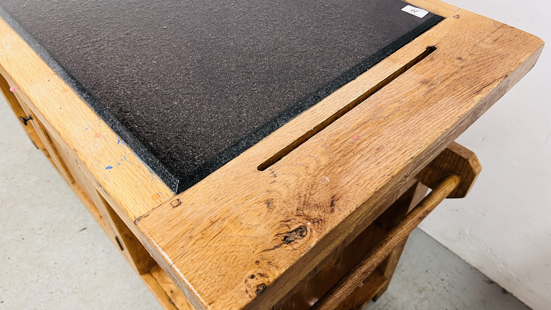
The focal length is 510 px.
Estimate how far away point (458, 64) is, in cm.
74.8
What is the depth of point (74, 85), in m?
0.736
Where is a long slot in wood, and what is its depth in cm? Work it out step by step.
Position in the image: (342, 111)
Opposite edges: (258, 170), (435, 48)
Size in the image = sqrt((435 - 258)^2 + (170 - 48)^2) = 215 px
Actual size ≈ 29.0 cm
Distance from the camera = focal length * actual size / size in the image = 510 * 29.0 / 215 = 68.8 cm
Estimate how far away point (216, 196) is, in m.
0.597
